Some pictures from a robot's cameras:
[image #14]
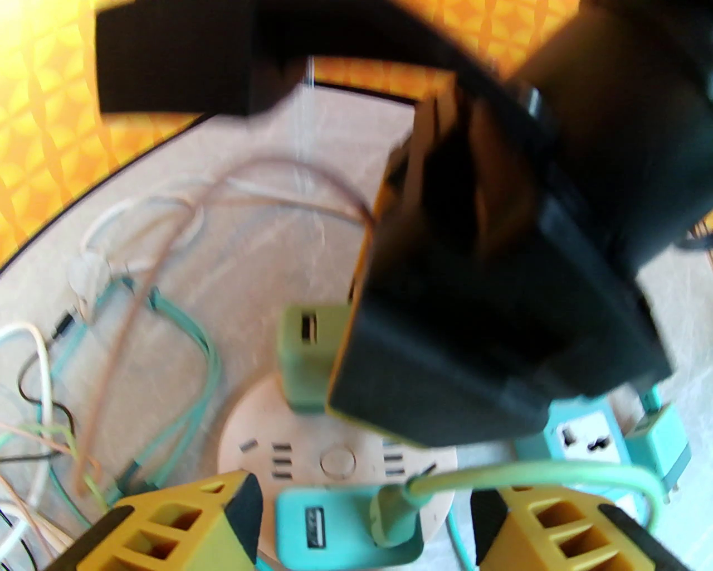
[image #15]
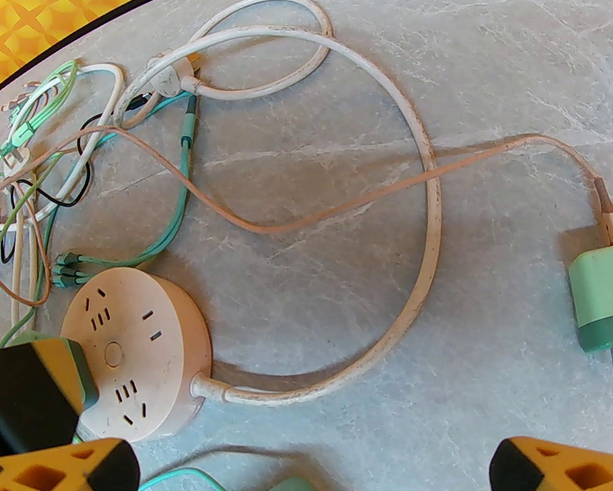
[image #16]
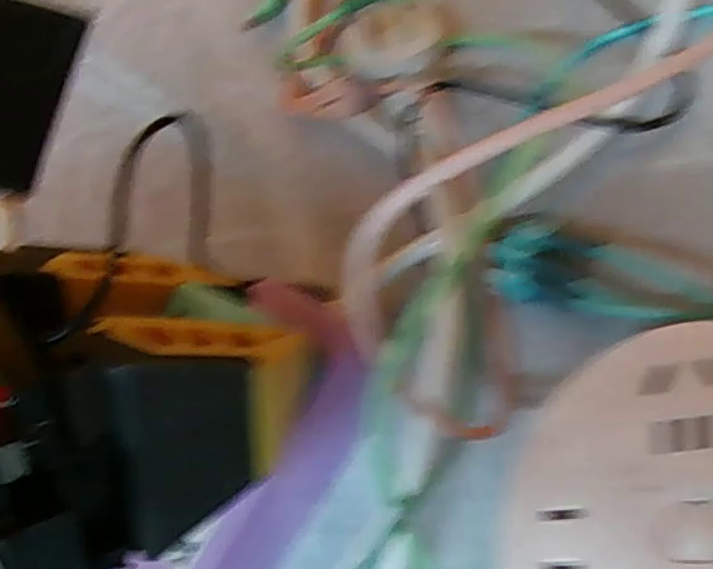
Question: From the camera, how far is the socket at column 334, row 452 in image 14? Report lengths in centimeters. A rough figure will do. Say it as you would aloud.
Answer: Fourteen centimetres.

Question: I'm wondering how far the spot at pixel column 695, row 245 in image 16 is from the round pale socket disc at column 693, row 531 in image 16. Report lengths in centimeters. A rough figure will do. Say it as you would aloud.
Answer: Nine centimetres.

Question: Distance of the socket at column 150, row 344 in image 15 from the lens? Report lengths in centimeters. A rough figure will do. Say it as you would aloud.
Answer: Twenty centimetres.

